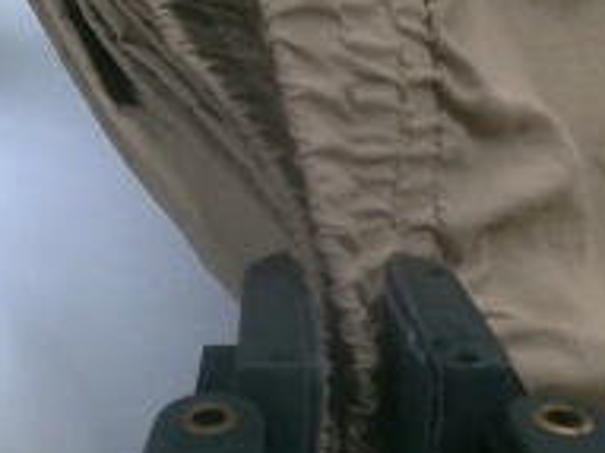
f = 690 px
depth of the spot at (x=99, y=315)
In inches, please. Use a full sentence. The spot at (x=99, y=315) appears at a camera distance of 8.4 in.
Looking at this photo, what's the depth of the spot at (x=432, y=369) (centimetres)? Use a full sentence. The distance from the camera to the spot at (x=432, y=369) is 7.5 cm.
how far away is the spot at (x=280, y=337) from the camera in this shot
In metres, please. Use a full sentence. Seen from the camera, the spot at (x=280, y=337) lies at a depth of 0.080 m.
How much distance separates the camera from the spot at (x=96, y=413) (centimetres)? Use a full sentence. From the lens, the spot at (x=96, y=413) is about 19.0 cm away.
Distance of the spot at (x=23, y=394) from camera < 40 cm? Yep.
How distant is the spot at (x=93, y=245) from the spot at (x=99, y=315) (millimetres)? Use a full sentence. The Euclidean distance from the spot at (x=99, y=315) to the spot at (x=93, y=245) measures 31 mm.
